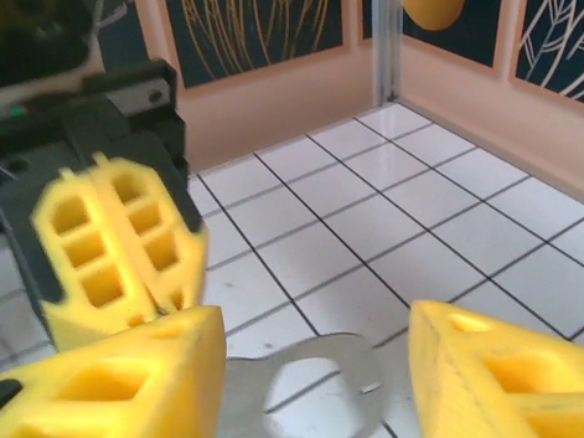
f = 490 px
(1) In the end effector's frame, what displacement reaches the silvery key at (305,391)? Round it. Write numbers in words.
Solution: Left: zero centimetres, down: thirty-three centimetres, forward: twenty-four centimetres.
